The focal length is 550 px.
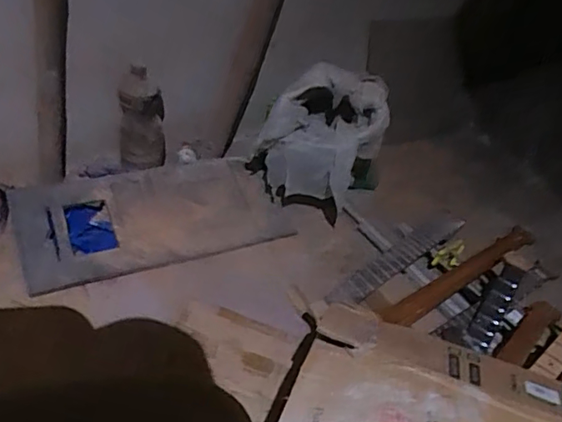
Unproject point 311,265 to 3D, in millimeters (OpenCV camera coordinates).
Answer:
(72, 129, 1286)

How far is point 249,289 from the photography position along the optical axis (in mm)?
1199

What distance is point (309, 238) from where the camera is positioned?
1340mm

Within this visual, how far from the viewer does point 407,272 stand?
124.1cm

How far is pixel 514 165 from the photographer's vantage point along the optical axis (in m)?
1.540

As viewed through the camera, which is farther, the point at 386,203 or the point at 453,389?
the point at 386,203

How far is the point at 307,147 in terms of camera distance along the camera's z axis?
123.1 cm

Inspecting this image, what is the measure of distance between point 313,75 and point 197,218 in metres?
0.431

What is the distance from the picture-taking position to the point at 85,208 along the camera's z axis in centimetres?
126.2

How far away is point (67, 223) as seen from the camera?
123.2 cm

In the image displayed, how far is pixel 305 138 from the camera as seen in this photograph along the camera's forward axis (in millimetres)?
1224

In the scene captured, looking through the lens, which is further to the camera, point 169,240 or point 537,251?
point 537,251

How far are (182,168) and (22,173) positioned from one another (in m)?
0.366

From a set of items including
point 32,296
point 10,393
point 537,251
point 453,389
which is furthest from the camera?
point 537,251

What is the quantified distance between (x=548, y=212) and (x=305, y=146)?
0.730 meters

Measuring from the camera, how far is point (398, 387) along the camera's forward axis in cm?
63.7

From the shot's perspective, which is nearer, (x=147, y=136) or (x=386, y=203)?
(x=147, y=136)

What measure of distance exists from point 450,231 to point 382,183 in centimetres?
29.5

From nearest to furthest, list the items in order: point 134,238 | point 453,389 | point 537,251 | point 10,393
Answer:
point 10,393 < point 453,389 < point 134,238 < point 537,251

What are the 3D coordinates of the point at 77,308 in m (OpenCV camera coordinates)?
(-0.413, 0.197, 1.110)

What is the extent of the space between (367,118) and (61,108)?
0.716 metres

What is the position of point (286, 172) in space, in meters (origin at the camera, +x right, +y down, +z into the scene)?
(0.013, -0.090, 1.265)

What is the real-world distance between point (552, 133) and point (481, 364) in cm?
104.7
